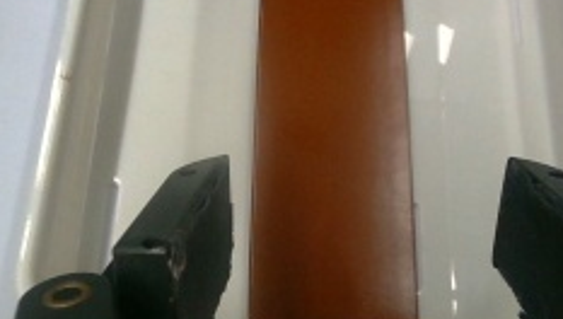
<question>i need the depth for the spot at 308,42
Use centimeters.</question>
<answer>16.9 centimeters.</answer>
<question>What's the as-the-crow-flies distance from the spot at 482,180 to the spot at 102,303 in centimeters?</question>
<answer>19.2 centimeters.</answer>
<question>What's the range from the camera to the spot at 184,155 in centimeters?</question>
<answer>21.1 centimeters.</answer>
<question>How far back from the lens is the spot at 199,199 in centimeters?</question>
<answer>8.3 centimeters.</answer>
